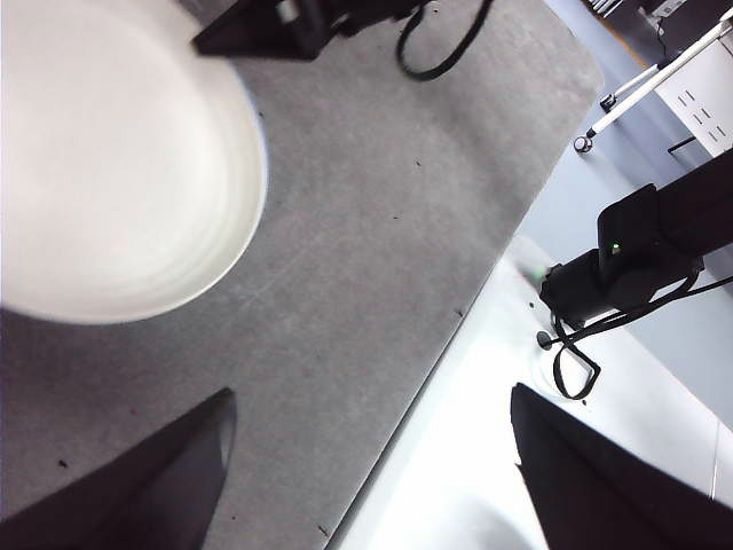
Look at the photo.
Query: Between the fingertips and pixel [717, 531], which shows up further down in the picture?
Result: pixel [717, 531]
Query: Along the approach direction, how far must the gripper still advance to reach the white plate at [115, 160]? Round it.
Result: 8 inches
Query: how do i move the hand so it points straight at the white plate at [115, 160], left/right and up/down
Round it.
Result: 6 inches left, 1 inch up
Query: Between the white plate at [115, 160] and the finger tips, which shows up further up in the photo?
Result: the white plate at [115, 160]
